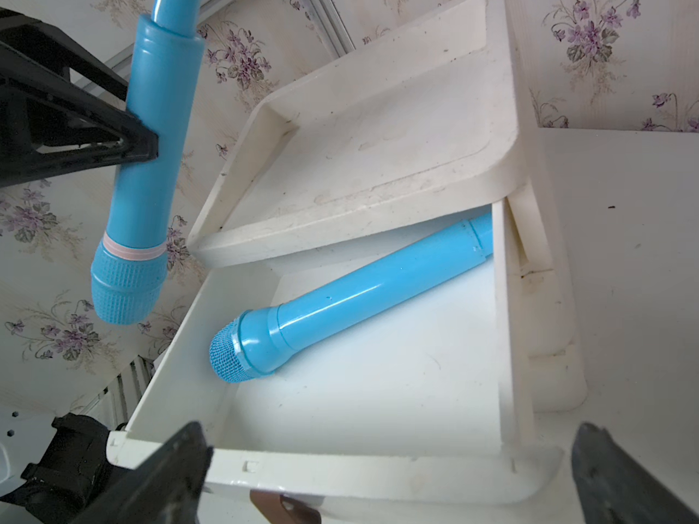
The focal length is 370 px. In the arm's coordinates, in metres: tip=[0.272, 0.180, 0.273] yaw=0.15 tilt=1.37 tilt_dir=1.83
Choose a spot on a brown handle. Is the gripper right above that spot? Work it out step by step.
Brown handle: at (290, 515)
Spot straight below the gripper: (450, 506)
Gap right in the image ≈ -0.088 m
Gap up in the image ≈ 0.014 m, ignoring height (the point only appears below the landing spot because of the viewpoint)
Image right, in the arm's axes = (cos(yaw), sin(yaw)) = (cos(0.15), sin(0.15)) = (0.989, 0.149)
Image up, in the arm's axes = (-sin(yaw), cos(yaw)) = (-0.149, 0.989)
Move = gap right * image right + gap up * image up = -0.088 * (0.989, 0.149) + 0.014 * (-0.149, 0.989) = (-0.089, 0.001) m
New position = tip + move = (0.272, 0.180) + (-0.089, 0.001) = (0.183, 0.181) m
Length of the move = sqrt((-0.089)^2 + 0.001^2) = 0.089 m
Lined up (within 0.02 m)? 0.089 >= 0.02, so no
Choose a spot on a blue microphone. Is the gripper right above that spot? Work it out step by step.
Blue microphone: at (127, 270)
Spot straight below the gripper: (450, 506)
Gap right in the image ≈ -0.182 m
Gap up in the image ≈ 0.128 m
Image right, in the arm's axes = (cos(yaw), sin(yaw)) = (cos(0.15), sin(0.15)) = (0.989, 0.149)
Image up, in the arm's axes = (-sin(yaw), cos(yaw)) = (-0.149, 0.989)
Move = gap right * image right + gap up * image up = -0.182 * (0.989, 0.149) + 0.128 * (-0.149, 0.989) = (-0.199, 0.099) m
New position = tip + move = (0.272, 0.180) + (-0.199, 0.099) = (0.073, 0.279) m
Length of the move = sqrt((-0.199)^2 + 0.099^2) = 0.222 m
Lined up (within 0.02 m)? 0.222 >= 0.02, so no
